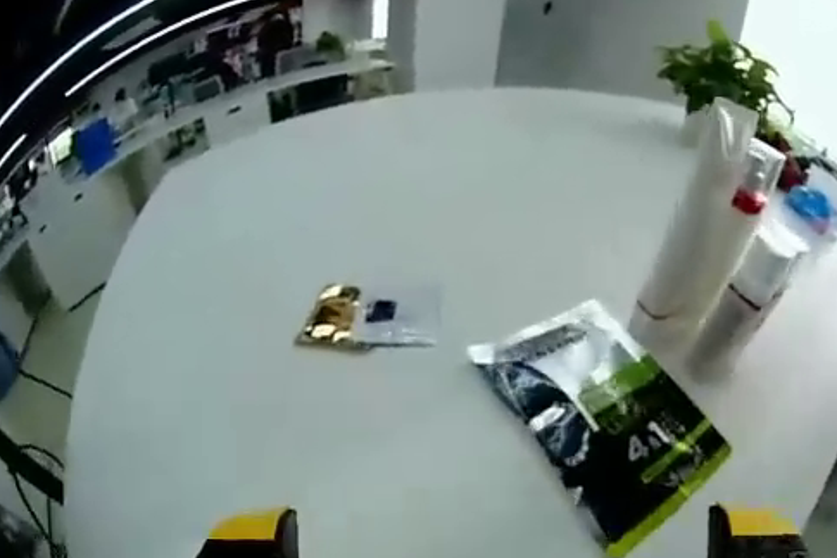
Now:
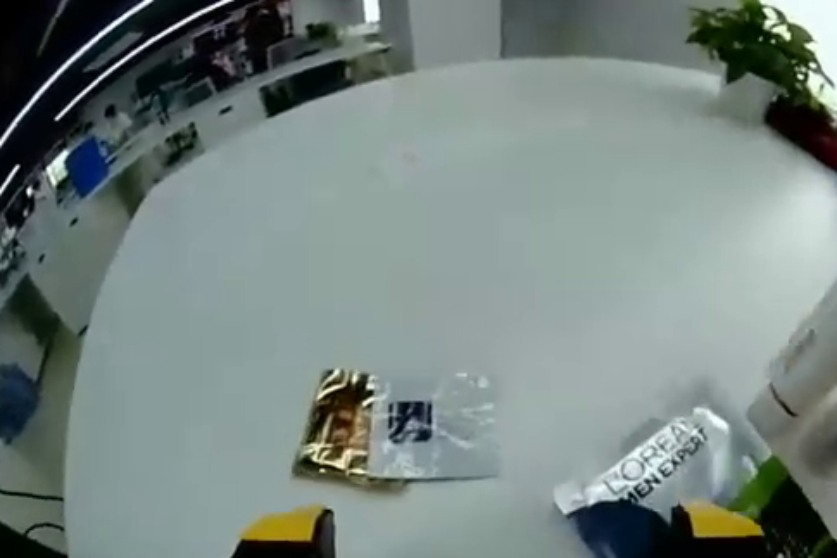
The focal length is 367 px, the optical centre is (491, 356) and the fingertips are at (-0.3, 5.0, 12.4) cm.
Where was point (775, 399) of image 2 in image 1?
[640, 307]
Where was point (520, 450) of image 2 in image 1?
[454, 330]
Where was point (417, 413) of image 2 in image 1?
[386, 307]
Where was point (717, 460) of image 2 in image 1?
[596, 348]
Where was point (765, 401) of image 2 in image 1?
[637, 311]
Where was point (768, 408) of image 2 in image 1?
[639, 316]
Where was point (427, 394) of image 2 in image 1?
[394, 297]
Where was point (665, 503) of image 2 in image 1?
[549, 369]
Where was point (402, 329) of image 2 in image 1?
[382, 263]
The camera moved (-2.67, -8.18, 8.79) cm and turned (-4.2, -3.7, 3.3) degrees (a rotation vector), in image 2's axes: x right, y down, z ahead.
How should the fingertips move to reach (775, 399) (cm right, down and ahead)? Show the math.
Match in image 1: (640, 307)
Lens distortion: too large to triangulate
Depth ≈ 14.7 cm
Right of the camera ≈ 14.7 cm
Down from the camera ≈ 2.2 cm
Offset = (right, down, depth) - fingertips = (14.7, 2.2, 14.7) - (-0.3, 5.0, 12.4) = (15.0, -2.8, 2.3) cm
Would the fingertips close on that exact spot? no
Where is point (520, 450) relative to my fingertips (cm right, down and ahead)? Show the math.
Match in image 1: (454, 330)
Lens distortion: small
Corrected for the turn = (454, 330) rotated by (4.2, 3.7, -3.3) degrees = (475, 304)
Disparity in y = 304 - 450 = -146 px
Pixels from centre = 304 - 356 = -52 px
Depth = (focal length · move down - pixels from centre · move ahead) / disparity = (367 · (-8.18) - (-52) · 8.79) / (-146) = (-3002.06 - (-457.08)) / (-146) = -2544.98 / (-146) = 17.4 cm
Right of the camera = (x - centre x) · depth / focal length = (520 - 491) · 17.4 / 367 = 1.4 cm
Down from the camera = (y - centre y) · depth / focal length = (450 - 356) · 17.4 / 367 = 4.5 cm
Offset = (right, down, depth) - fingertips = (1.4, 4.5, 17.4) - (-0.3, 5.0, 12.4) = (1.7, -0.5, 5.0) cm
Would the fingertips close on that exact spot? no
